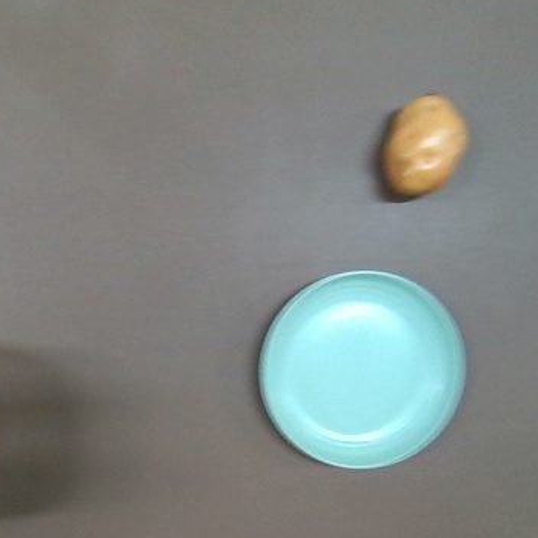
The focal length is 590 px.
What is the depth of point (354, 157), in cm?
58.9
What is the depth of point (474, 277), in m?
0.60
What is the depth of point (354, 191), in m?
0.59
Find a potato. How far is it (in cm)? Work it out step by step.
Pixel: (426, 139)
Edge pixels: (401, 192), (447, 98)
Size in pixels = sqrt((447 - 401)^2 + (192 - 98)^2) = 105 px
Actual size ≈ 9.3 cm
Distance from the camera = focal length * actual size / size in pixels = 590 * 9.3 / 105 = 52.3 cm
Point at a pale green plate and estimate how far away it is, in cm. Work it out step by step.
Pixel: (361, 371)
Edge pixels: (260, 369), (464, 369)
Size in pixels = 464 - 260 = 204 px
Actual size ≈ 20.4 cm
Distance from the camera = focal length * actual size / size in pixels = 590 * 20.4 / 204 = 59.0 cm
